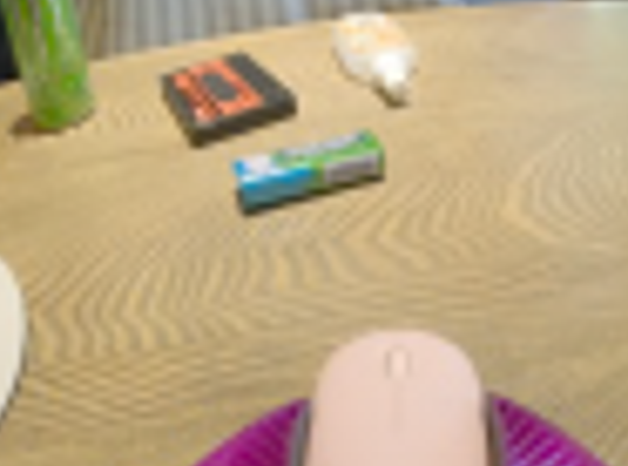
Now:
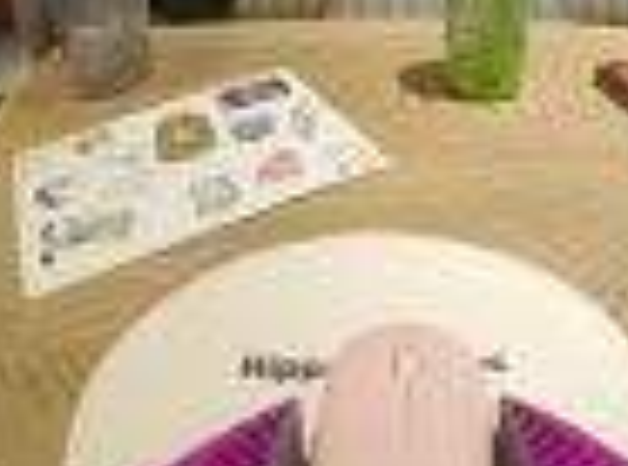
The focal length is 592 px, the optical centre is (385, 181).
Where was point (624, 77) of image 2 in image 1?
[177, 81]
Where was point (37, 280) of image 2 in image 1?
out of view
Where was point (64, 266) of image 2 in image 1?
out of view
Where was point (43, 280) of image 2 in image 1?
out of view
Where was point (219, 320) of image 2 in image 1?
out of view
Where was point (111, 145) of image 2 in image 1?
out of view
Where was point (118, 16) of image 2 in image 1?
out of view
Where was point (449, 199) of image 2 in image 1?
out of view
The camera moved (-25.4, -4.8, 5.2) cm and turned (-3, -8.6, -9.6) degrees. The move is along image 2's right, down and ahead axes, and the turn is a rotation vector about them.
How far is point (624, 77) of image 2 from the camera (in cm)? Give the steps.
In image 1: (177, 81)
Lens distortion: too large to triangulate
Depth ≈ 40.2 cm
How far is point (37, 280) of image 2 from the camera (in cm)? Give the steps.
In image 1: out of view, so can't triangulate
Depth ≈ 26.4 cm
